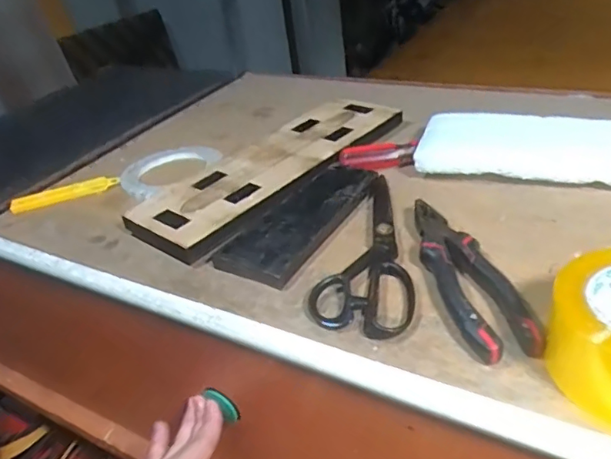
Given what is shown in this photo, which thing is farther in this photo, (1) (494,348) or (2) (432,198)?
(2) (432,198)

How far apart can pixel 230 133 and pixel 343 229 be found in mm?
318

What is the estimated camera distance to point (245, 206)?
22.61 inches

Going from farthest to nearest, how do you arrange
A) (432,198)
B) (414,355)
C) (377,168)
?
(377,168), (432,198), (414,355)

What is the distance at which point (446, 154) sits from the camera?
23.51 inches

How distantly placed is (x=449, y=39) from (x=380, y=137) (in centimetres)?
162.6

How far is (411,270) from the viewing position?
1.600 ft

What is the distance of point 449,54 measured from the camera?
2031 millimetres

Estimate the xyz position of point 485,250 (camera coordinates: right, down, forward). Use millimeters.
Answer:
(158, 18, 488)

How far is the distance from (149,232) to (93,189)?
17.6 cm

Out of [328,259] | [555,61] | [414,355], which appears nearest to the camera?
[414,355]

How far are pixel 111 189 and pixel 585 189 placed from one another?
53.6 centimetres

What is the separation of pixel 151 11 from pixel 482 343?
2.427 meters

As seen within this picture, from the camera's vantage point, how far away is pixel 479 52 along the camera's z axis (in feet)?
6.720

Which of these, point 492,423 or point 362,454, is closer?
point 492,423

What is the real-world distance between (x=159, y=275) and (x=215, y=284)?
6.3 cm

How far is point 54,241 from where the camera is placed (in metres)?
0.629

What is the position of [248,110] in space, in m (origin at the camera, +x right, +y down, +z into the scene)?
(-0.090, -0.187, 0.880)

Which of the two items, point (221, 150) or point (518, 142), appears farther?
point (221, 150)

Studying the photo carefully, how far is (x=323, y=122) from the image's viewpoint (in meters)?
0.724

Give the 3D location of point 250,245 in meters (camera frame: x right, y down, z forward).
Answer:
(-0.051, 0.015, 0.523)

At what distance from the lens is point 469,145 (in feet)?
1.979

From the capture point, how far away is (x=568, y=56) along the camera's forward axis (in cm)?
201.9
